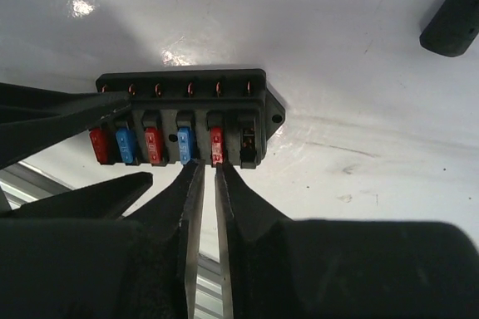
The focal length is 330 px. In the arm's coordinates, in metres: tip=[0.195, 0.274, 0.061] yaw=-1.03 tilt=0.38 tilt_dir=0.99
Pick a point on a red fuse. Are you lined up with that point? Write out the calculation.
Red fuse: pixel (152, 134)
Where the gripper would land: (209, 147)
Gap right in the picture ≈ -0.028 m
Gap up in the picture ≈ 0.006 m
Picture right, in the arm's axes = (cos(yaw), sin(yaw)) = (cos(-1.03), sin(-1.03)) = (0.515, -0.857)
Picture up, in the arm's axes = (-sin(yaw), cos(yaw)) = (0.857, 0.515)
Move = gap right × picture right + gap up × picture up = -0.028 × (0.515, -0.857) + 0.006 × (0.857, 0.515) = (-0.009, 0.027) m
Goal = tip + move = (0.195, 0.274) + (-0.009, 0.027) = (0.186, 0.301) m
Length of the move = √((-0.009)² + 0.027²) = 0.028 m
Lined up (within 0.02 m)? 0.028 ≥ 0.02, so no
